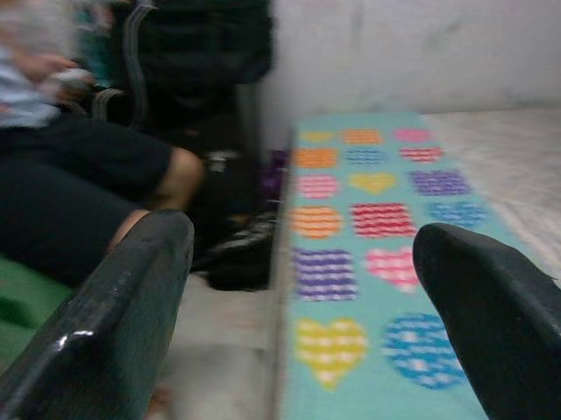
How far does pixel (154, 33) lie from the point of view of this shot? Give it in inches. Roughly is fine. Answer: 37 in
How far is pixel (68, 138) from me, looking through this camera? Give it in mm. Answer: 800 mm
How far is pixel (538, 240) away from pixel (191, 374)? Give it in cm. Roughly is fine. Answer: 85 cm
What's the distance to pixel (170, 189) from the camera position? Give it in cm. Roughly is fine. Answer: 91 cm
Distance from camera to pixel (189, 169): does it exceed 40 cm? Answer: yes
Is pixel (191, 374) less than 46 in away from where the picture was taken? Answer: yes
